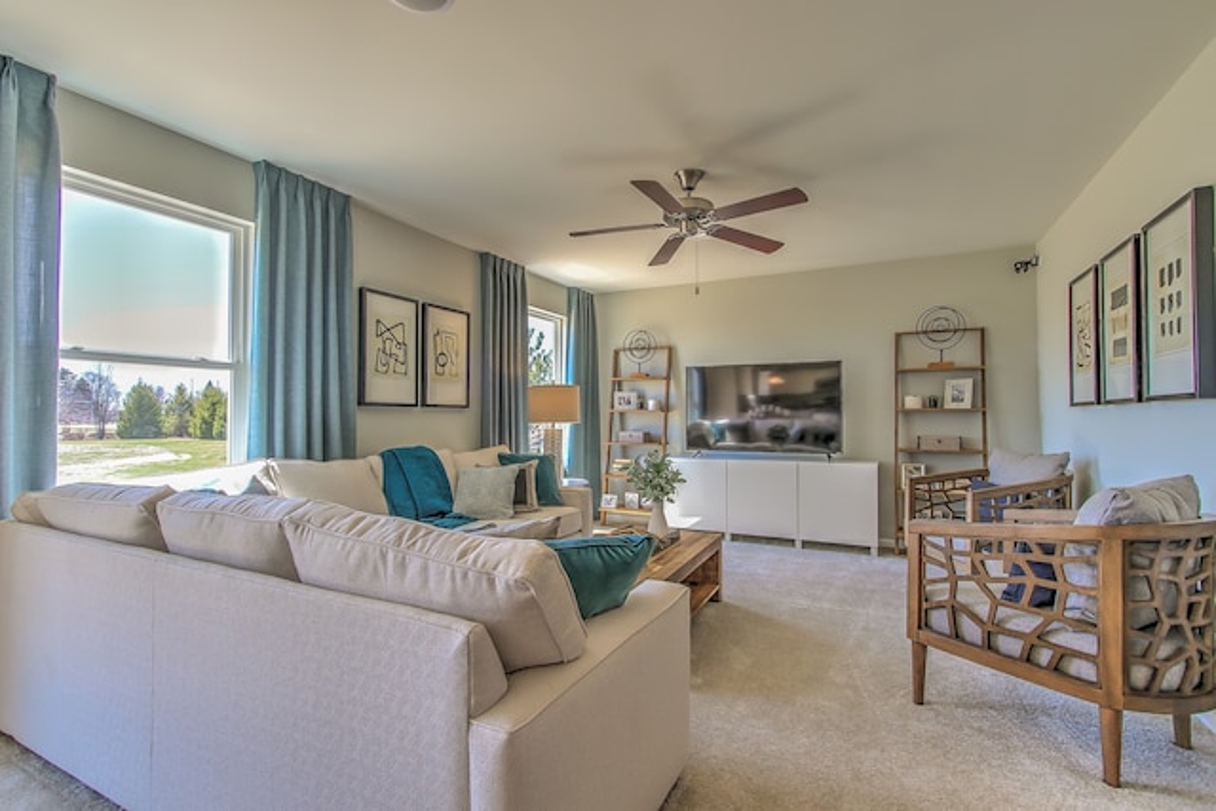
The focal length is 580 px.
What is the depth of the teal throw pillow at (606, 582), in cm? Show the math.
Edge pixels: (545, 543), (654, 543)
Real size ≈ 27.0 cm
Size in the image = 654 − 545 = 109 px
Distance from the camera = focal length × real size ÷ size in the image = 580 × 27.0 ÷ 109 = 143.7 cm
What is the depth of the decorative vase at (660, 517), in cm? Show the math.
Edge pixels: (653, 500), (660, 540)
Real size ≈ 23.4 cm
Size in the image = √((660 − 653)² + (540 − 500)²) = 41 px
Distance from the camera = focal length × real size ÷ size in the image = 580 × 23.4 ÷ 41 = 331.0 cm
